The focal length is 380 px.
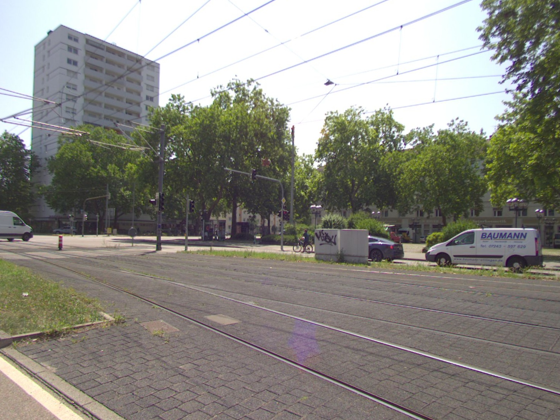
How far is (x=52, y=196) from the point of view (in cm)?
6995

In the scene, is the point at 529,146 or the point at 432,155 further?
the point at 432,155

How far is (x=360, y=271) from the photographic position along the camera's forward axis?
13.4 meters

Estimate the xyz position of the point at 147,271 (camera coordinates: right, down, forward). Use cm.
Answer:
(-411, 185, 1166)

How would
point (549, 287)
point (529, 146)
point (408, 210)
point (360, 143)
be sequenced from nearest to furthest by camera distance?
1. point (549, 287)
2. point (529, 146)
3. point (360, 143)
4. point (408, 210)

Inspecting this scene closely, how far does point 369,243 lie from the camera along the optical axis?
16.2m

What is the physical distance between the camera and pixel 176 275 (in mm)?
10987

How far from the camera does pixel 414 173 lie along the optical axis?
5915 centimetres

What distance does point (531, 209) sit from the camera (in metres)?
70.1

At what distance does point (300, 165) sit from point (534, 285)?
59477mm

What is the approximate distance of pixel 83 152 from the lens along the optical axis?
70.5 metres

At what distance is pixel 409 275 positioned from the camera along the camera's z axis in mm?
12538

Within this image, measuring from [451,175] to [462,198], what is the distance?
33.4 ft

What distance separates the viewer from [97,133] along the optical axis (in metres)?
76.4

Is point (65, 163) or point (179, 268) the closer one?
point (179, 268)

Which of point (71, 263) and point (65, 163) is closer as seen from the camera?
point (71, 263)

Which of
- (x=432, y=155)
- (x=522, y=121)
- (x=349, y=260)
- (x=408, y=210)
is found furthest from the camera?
(x=408, y=210)

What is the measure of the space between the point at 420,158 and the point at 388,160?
5468mm

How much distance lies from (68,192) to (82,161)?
703 centimetres

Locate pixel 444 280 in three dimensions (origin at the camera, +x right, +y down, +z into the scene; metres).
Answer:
(4.88, 2.04, 11.64)

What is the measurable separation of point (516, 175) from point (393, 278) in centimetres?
2251

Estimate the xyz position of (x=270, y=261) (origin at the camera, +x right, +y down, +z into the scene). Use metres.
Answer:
(-0.43, 2.18, 16.47)

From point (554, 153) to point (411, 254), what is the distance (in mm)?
10245
